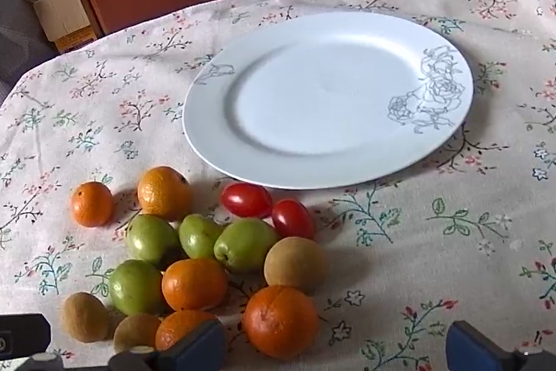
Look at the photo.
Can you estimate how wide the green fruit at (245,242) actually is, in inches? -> About 1.0 in.
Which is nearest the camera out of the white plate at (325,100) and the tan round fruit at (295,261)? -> The tan round fruit is in front.
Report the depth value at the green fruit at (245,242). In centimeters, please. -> Its depth is about 21.2 cm.
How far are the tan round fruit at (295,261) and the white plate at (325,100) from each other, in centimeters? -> About 14.4 cm, straight-line.
